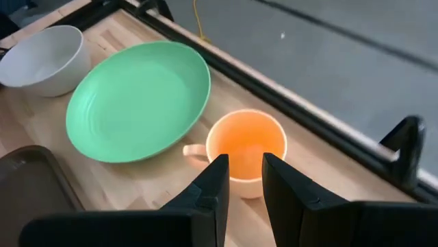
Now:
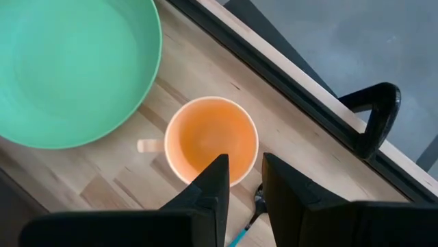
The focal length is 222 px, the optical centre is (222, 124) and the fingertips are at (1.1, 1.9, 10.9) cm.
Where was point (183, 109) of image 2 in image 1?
[220, 121]
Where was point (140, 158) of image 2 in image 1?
[180, 183]
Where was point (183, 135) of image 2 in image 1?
[220, 151]
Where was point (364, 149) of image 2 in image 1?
[401, 175]
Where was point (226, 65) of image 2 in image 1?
[259, 110]
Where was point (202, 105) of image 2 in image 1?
[239, 119]
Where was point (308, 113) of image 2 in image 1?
[341, 149]
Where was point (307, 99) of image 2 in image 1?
[338, 135]
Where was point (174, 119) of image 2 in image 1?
[213, 131]
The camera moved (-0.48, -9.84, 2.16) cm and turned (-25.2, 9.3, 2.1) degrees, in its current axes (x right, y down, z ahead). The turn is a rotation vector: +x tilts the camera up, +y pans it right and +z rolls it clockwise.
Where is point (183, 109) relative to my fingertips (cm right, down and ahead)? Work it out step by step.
Match in image 1: (220, 121)
Lens distortion: small
Corrected for the turn = (220, 121) rotated by (25.2, -9.3, -2.1) degrees = (179, 16)
Disparity in y = 16 - 109 = -93 px
Pixels from centre = 16 - 124 = -108 px
Depth = (focal length × move down - pixels from centre × move ahead) / disparity = (222 × (-9.84) - (-108) × 2.16) / (-93) = (-2184.48 - (-233.28)) / (-93) = -1951.2 / (-93) = 21.0 cm
Right of the camera = (x - centre x) × depth / focal length = (183 - 222) × 21.0 / 222 = -3.7 cm
Down from the camera = (y - centre y) × depth / focal length = (109 - 124) × 21.0 / 222 = -1.4 cm
Offset = (right, down, depth) - fingertips = (-3.7, -1.4, 21.0) - (1.1, 1.9, 10.9) = (-4.8, -3.3, 10.1) cm
Between the fingers? no
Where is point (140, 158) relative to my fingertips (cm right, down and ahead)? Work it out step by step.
Match in image 1: (180, 183)
Lens distortion: small
Corrected for the turn = (180, 183) rotated by (25.2, -9.3, -2.1) degrees = (142, 86)
Disparity in y = 86 - 158 = -72 px
Pixels from centre = 86 - 124 = -38 px
Depth = (focal length × move down - pixels from centre × move ahead) / disparity = (222 × (-9.84) - (-38) × 2.16) / (-72) = (-2184.48 - (-82.08)) / (-72) = -2102.4 / (-72) = 29.2 cm
Right of the camera = (x - centre x) × depth / focal length = (140 - 222) × 29.2 / 222 = -10.8 cm
Down from the camera = (y - centre y) × depth / focal length = (158 - 124) × 29.2 / 222 = 4.5 cm
Offset = (right, down, depth) - fingertips = (-10.8, 4.5, 29.2) - (1.1, 1.9, 10.9) = (-11.9, 2.6, 18.3) cm
Between the fingers? no
